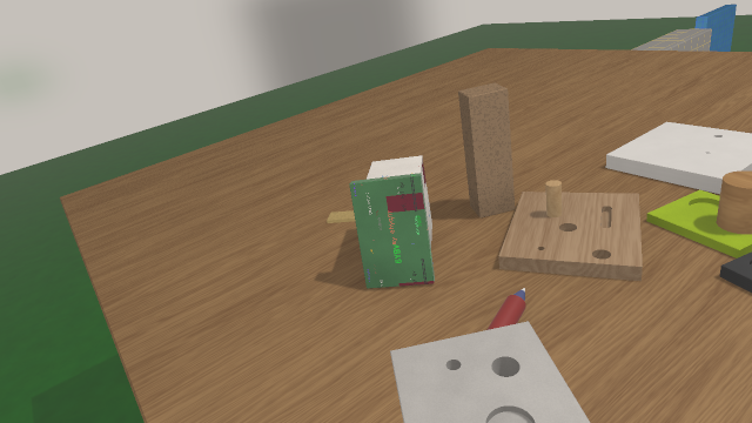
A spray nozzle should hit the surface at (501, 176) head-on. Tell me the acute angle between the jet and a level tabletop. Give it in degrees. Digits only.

0

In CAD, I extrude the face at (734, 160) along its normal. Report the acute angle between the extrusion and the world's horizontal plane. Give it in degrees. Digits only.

90

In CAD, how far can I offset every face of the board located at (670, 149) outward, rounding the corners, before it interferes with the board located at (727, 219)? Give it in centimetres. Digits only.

1.8

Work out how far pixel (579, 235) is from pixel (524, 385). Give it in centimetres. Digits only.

26.2

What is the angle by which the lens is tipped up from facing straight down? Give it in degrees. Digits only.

64

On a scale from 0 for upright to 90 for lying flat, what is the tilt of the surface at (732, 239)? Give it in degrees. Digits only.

88

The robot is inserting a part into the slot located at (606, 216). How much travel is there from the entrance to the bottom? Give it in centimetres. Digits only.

0.6

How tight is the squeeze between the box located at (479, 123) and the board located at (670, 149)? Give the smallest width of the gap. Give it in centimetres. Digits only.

14.2

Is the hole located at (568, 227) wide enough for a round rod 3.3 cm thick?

no

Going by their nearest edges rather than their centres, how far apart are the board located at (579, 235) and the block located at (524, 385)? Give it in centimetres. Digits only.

16.1

